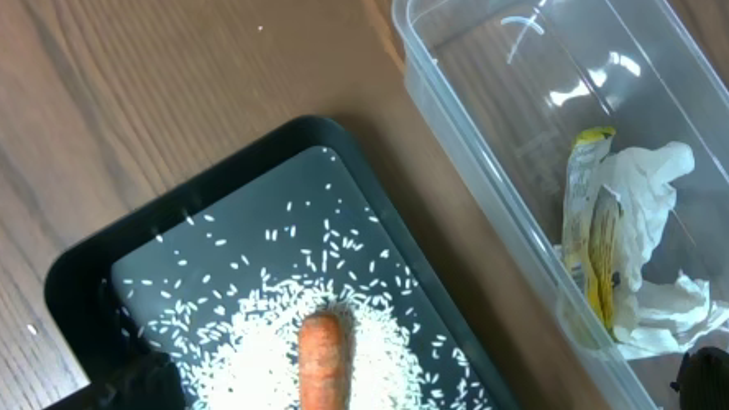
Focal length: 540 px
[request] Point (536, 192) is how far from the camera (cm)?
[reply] Close to 35.3 cm.
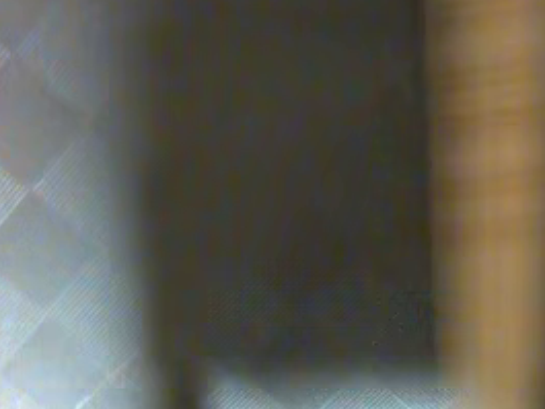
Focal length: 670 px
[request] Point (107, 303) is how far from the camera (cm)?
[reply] Close to 9.9 cm.
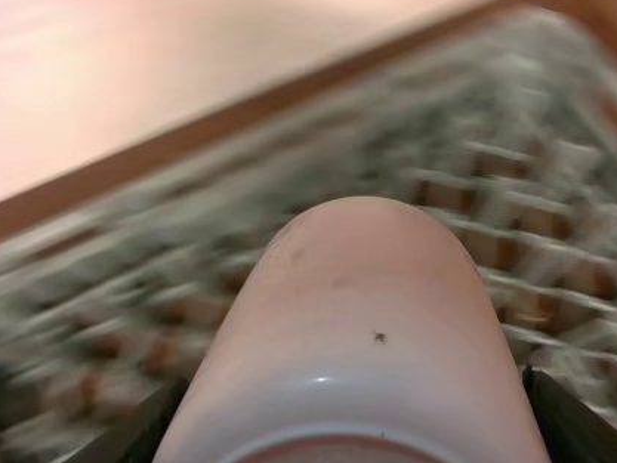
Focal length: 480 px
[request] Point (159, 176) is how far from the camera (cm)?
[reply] Close to 31.9 cm.
